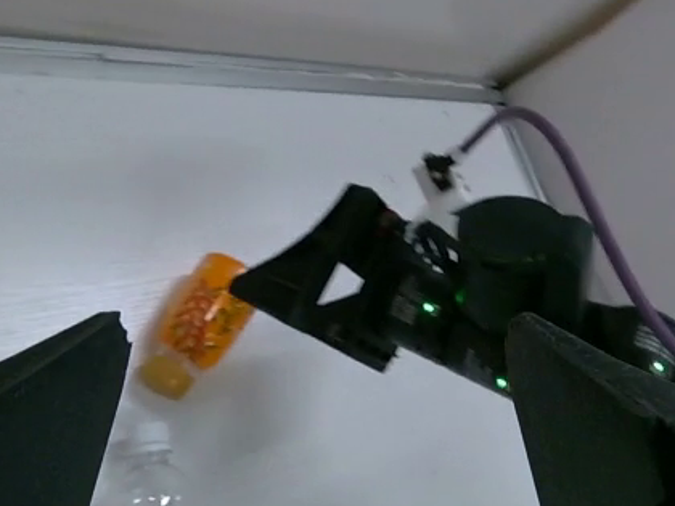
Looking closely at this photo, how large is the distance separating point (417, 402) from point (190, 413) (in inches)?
9.68

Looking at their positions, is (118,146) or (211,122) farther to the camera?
(211,122)

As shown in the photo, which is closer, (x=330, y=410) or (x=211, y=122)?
(x=330, y=410)

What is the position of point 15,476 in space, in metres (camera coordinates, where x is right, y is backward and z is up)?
(-0.052, -0.100, -0.036)

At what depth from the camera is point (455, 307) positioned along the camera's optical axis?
0.382 meters

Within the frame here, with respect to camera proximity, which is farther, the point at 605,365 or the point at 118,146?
the point at 118,146

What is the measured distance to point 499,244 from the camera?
12.56 inches

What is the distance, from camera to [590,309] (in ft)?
1.191

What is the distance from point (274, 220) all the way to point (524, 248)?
359 millimetres

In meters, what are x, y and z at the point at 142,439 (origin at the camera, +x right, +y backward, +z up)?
(-0.144, -0.461, -0.137)

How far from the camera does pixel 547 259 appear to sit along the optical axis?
0.310 metres

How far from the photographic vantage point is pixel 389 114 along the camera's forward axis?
80.1 cm

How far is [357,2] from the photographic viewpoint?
676 millimetres

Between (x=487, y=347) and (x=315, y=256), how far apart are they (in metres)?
0.121

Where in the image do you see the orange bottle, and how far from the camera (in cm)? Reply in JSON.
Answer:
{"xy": [201, 320], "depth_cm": 48.8}

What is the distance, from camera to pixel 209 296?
498mm

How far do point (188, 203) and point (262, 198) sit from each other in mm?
82

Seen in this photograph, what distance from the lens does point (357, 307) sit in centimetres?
40.5
